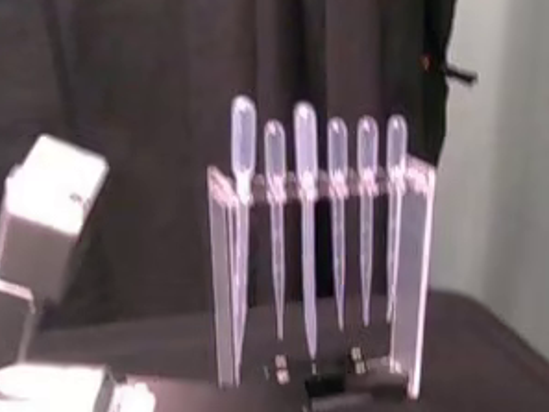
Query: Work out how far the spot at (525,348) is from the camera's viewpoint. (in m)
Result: 0.649 m.
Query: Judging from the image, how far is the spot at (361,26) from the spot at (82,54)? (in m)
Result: 0.487 m.
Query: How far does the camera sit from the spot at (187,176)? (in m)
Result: 1.195 m.
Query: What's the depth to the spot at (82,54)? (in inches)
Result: 45.0 in.
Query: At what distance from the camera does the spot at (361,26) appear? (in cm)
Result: 83.3 cm.
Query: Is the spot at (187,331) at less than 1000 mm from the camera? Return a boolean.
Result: True
